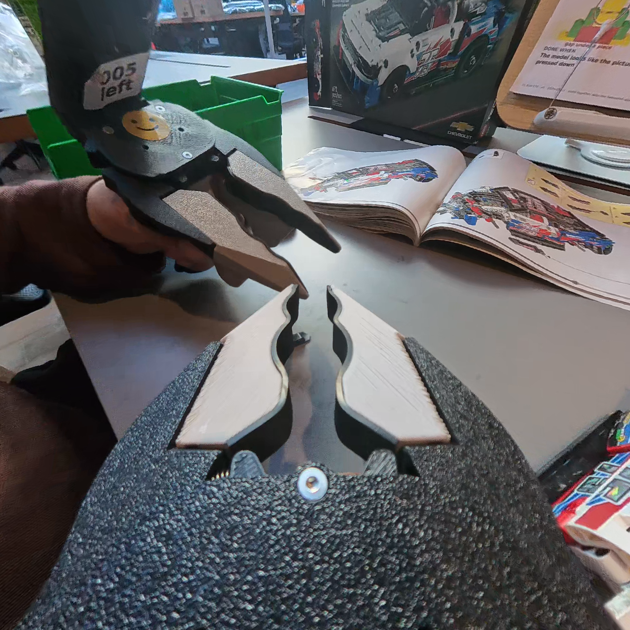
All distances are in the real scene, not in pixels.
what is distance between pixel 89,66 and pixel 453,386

Approximately 21.3 centimetres

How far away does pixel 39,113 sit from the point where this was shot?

Approximately 35.3 centimetres

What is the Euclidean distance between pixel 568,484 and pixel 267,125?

Approximately 46.9 centimetres

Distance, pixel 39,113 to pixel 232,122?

Approximately 26.4 centimetres

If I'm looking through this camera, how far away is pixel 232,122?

Approximately 33.8 centimetres

